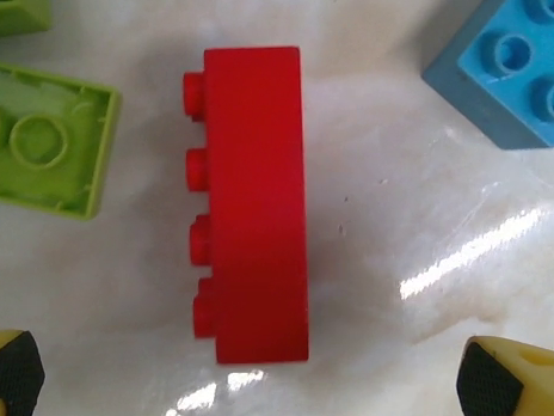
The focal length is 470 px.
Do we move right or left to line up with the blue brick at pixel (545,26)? right
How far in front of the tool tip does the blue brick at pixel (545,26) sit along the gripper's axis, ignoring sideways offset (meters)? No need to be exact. 0.04
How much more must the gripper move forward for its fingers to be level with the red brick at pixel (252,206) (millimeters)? 14
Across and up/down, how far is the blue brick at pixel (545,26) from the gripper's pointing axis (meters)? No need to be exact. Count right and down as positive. [0.07, -0.06]
